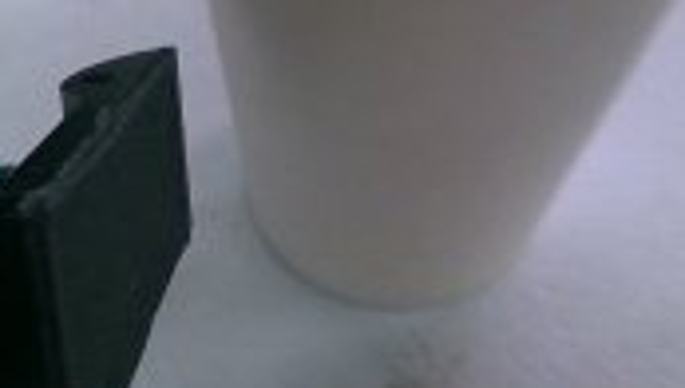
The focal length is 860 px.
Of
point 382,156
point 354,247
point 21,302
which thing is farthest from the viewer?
point 354,247

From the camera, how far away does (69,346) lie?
0.076 meters

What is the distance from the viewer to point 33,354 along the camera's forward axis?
0.076 m

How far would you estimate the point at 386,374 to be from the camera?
0.451 ft

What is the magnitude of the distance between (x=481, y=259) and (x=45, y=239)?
3.12 inches

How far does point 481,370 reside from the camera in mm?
139

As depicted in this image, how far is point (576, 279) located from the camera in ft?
0.489

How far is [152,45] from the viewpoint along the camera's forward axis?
0.578 ft

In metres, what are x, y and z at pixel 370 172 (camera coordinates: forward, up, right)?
(0.114, 0.003, 0.004)

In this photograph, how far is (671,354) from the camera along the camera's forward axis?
5.58 inches

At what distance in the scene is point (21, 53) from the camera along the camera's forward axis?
0.173 meters

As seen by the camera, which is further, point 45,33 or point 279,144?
point 45,33

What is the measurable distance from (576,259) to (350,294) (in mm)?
41

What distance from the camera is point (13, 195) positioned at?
7.3 cm

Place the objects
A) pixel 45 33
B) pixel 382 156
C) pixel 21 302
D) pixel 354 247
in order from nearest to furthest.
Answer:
pixel 21 302 < pixel 382 156 < pixel 354 247 < pixel 45 33

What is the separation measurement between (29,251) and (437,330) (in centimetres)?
8.3

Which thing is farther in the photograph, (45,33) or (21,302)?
(45,33)

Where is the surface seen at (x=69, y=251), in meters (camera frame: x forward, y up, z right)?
(0.076, -0.005, -0.023)

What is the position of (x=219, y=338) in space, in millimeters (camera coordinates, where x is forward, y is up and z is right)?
(140, -22, -19)

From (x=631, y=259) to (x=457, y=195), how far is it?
5.1 centimetres

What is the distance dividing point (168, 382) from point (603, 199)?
0.083 meters

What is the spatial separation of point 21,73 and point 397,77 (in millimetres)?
101
